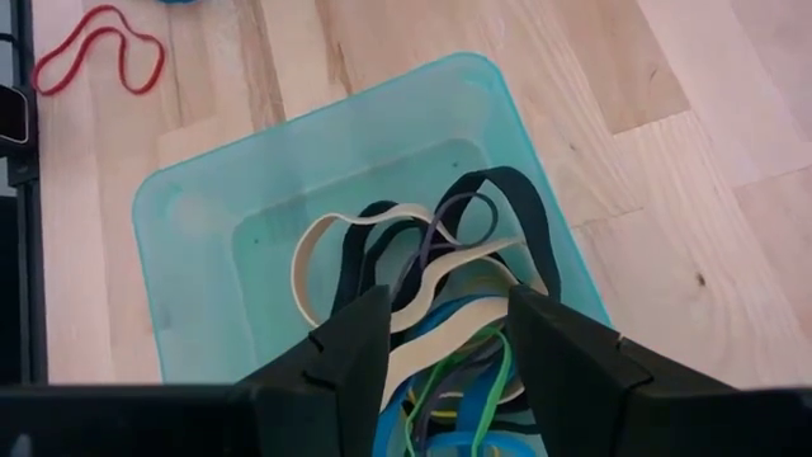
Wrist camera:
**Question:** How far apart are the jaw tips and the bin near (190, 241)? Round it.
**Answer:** approx. 8 in

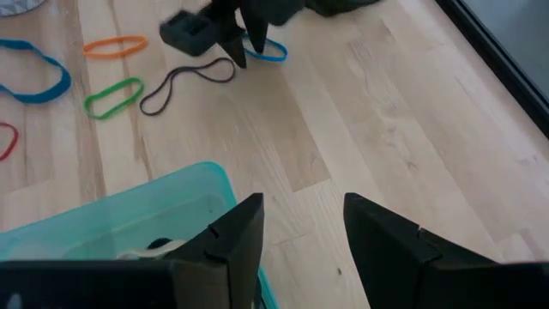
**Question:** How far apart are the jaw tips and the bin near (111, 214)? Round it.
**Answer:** approx. 9 in

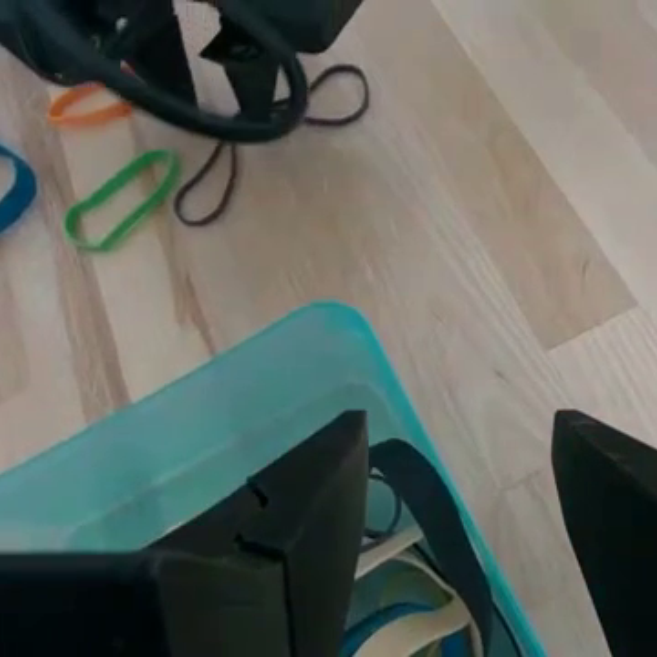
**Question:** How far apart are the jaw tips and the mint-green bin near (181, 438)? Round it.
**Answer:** approx. 8 in

